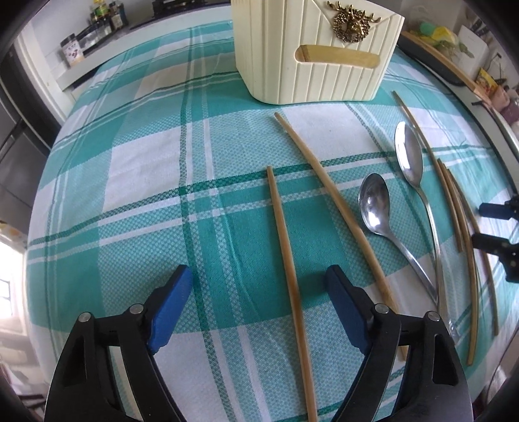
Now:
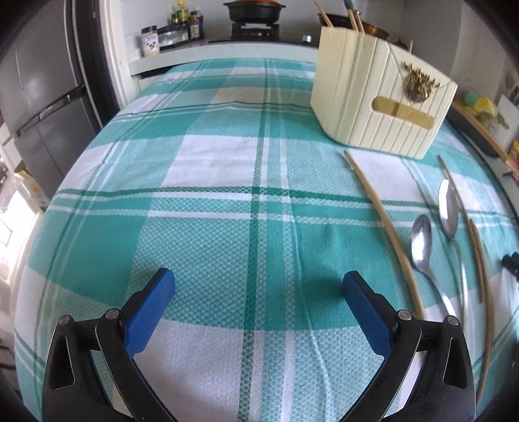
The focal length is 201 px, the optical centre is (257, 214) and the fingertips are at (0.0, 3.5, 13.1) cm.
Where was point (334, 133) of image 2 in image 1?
[261, 95]
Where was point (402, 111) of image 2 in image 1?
[337, 55]
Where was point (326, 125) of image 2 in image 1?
[252, 88]
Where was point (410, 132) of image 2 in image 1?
[351, 75]
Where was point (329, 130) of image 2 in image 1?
[255, 93]
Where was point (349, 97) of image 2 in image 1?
[267, 54]
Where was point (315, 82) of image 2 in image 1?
[235, 43]
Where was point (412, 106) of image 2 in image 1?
[348, 47]
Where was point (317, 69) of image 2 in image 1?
[234, 28]
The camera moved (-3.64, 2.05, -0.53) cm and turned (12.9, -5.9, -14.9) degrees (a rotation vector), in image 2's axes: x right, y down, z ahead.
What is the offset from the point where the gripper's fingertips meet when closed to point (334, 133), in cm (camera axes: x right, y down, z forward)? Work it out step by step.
Match in image 1: (261, 95)
Lens distortion: too large to triangulate
Depth by eye ≈ 19.4 cm
Right of the camera ≈ 8.3 cm
Down from the camera ≈ -8.9 cm
Offset = (right, down, depth) − fingertips = (8.3, -8.9, 19.4) − (0.0, 3.5, 13.1) = (8.3, -12.4, 6.3) cm
Is that point where the fingertips would close? no
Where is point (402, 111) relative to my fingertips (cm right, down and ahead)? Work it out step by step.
Match in image 1: (337, 55)
Lens distortion: large, but it has little effect on this depth
With the camera's turn undone = (337, 55) rotated by (-12.9, 5.9, 14.9) degrees = (381, 137)
Shift in y = 137 − 111 = 26 px
Pixels from centre = 137 − 214 = -77 px
Depth = (focal length × move down − pixels from centre × move ahead) ÷ shift = (201 × 2.05 − (-77) × (-0.53)) ÷ 26 = (412.05 − 40.81) ÷ 26 = 371.24 ÷ 26 = 14.3 cm
Right of the camera ≈ 14.6 cm
Down from the camera ≈ -10.4 cm
Offset = (right, down, depth) − fingertips = (14.6, -10.4, 14.3) − (0.0, 3.5, 13.1) = (14.6, -13.9, 1.2) cm
Is that point where the fingertips would close? no
